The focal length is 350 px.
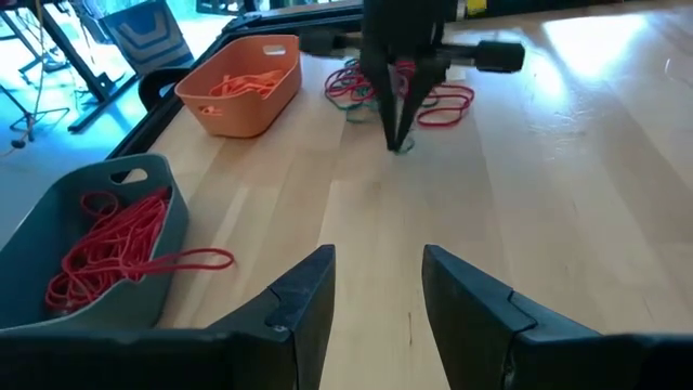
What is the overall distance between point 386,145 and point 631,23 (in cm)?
39.0

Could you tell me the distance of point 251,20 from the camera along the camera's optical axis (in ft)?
2.114

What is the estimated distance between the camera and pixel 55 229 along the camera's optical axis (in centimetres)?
28.7

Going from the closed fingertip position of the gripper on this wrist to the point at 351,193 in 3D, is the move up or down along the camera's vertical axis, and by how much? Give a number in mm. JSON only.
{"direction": "up", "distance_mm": 24}

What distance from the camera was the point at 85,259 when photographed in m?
0.284

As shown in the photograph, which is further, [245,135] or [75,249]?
[245,135]

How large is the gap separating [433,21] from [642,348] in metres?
0.241

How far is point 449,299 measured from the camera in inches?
3.24

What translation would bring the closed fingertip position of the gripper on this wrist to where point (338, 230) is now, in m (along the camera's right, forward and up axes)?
(-0.019, 0.180, -0.007)

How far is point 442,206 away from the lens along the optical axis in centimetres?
28.9

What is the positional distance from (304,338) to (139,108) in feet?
9.094

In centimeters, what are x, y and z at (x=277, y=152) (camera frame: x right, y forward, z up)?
(-7.7, 37.7, 5.0)

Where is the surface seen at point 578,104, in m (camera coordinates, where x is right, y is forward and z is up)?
(0.234, 0.355, 0.096)

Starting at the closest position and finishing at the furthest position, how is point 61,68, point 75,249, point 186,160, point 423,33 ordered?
point 423,33 < point 75,249 < point 186,160 < point 61,68

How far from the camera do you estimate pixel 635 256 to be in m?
0.233

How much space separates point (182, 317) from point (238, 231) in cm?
8.2

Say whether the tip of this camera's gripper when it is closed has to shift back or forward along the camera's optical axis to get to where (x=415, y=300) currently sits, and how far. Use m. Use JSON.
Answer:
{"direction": "forward", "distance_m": 0.126}

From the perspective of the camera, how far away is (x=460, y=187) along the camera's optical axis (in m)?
0.301

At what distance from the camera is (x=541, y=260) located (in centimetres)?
24.2

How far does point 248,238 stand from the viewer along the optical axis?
0.298 meters

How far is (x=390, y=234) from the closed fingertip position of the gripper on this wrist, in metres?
0.170

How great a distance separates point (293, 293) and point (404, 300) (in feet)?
0.593

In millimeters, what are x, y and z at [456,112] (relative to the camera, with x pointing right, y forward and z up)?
(115, 377, 93)

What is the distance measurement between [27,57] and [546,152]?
3951 mm

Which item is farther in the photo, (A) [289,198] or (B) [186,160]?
(B) [186,160]

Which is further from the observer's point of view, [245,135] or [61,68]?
[61,68]

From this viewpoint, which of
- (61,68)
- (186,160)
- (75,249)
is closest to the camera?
(75,249)
